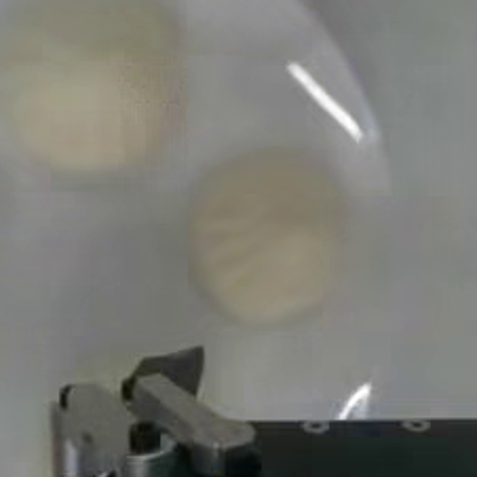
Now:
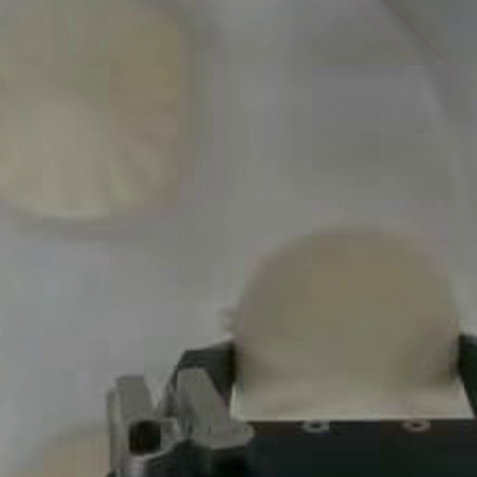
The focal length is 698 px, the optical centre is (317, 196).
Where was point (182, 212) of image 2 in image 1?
[169, 165]
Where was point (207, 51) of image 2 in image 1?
[178, 38]
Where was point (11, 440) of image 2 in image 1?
[48, 364]
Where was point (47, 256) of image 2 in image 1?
[66, 205]
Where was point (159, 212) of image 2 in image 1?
[151, 166]
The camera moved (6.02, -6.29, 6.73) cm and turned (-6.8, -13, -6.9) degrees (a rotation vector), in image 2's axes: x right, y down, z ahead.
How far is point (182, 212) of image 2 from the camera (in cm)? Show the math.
In image 1: (169, 165)
Lens distortion: small
Corrected for the turn = (169, 165) rotated by (6.8, 13, 6.9) degrees = (338, 75)
Shift in x = 338 - 182 = 156 px
Pixels from centre = 338 - 317 = 21 px
Depth = (focal length · move right - pixels from centre · move ahead) / shift = (698 · 6.02 - 21 · 6.73) / 156 = (4201.96 - 141.33) / 156 = 4060.63 / 156 = 26.0 cm
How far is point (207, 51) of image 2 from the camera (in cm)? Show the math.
In image 1: (178, 38)
Lens distortion: small
Corrected for the turn = (178, 38) rotated by (6.8, 13, 6.9) degrees = (361, -55)
Shift in x = 361 - 207 = 154 px
Pixels from centre = 361 - 317 = 44 px
Depth = (focal length · move right - pixels from centre · move ahead) / shift = (698 · 6.02 - 44 · 6.73) / 154 = (4201.96 - 296.12) / 154 = 3905.84 / 154 = 25.4 cm
